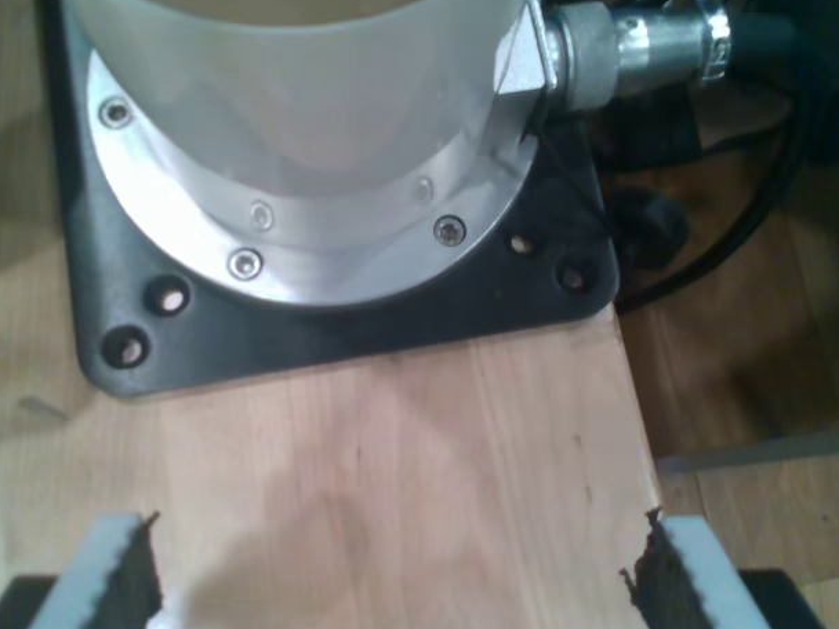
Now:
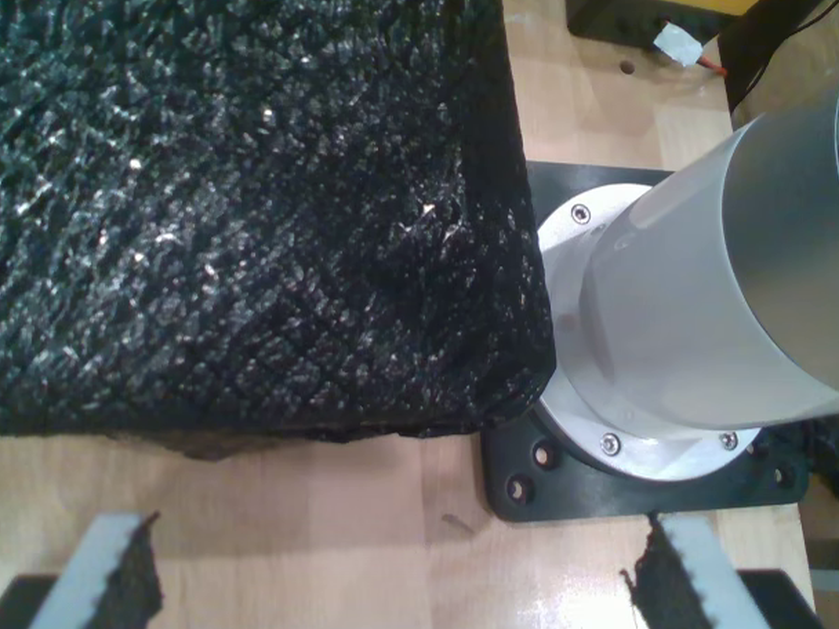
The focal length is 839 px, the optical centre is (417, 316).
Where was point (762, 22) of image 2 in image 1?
out of view
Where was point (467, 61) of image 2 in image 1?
out of view
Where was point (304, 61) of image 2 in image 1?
out of view
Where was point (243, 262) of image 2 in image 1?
out of view
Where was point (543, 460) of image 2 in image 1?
[175, 305]
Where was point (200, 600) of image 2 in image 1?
out of view
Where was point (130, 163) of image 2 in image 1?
out of view
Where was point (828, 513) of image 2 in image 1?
out of view
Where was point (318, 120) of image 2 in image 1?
out of view
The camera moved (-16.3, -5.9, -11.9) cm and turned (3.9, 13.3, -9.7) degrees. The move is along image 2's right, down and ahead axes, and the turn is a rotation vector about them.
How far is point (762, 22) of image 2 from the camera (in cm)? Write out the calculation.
Match in image 1: out of view, so can't triangulate
Depth by eye: about 100.8 cm
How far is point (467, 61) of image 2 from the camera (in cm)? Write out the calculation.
Match in image 1: out of view, so can't triangulate
Depth by eye: about 25.5 cm
